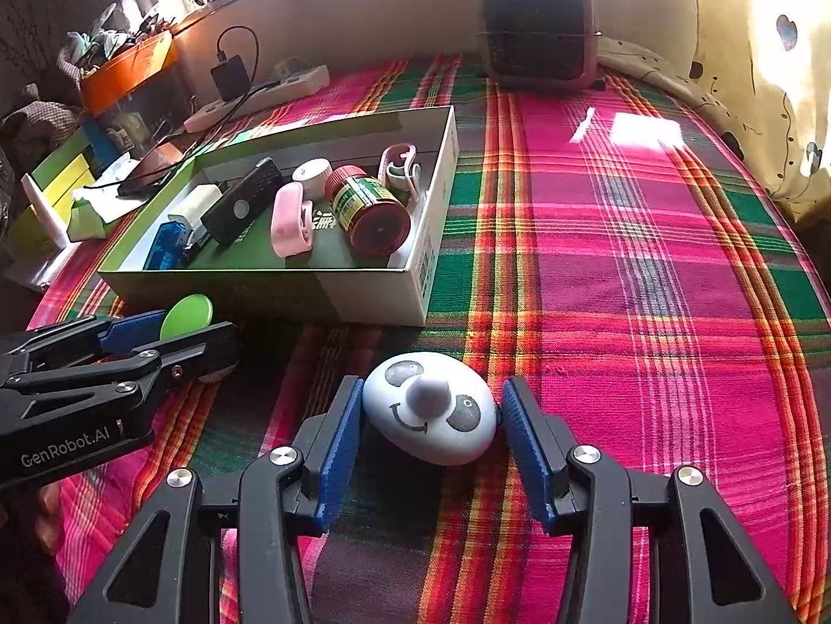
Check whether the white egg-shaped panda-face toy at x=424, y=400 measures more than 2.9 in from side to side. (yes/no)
No.
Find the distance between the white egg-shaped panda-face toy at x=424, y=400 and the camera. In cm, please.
10.2
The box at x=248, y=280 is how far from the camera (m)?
0.146
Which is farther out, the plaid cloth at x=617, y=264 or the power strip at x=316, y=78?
power strip
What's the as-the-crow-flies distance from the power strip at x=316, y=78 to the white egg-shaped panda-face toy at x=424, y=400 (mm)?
488
